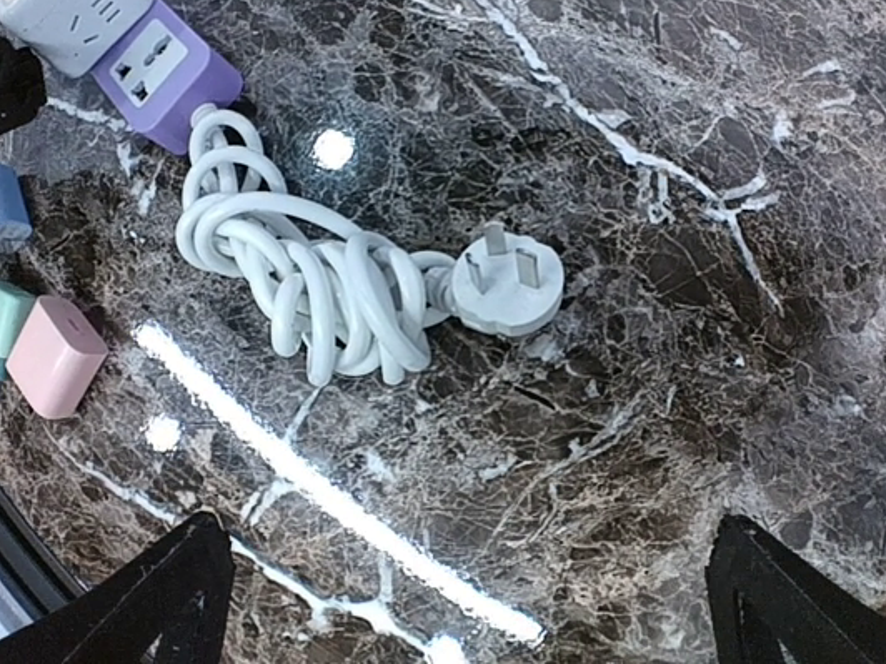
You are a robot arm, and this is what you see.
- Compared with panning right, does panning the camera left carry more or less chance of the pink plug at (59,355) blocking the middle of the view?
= more
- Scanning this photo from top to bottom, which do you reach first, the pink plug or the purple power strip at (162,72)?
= the purple power strip
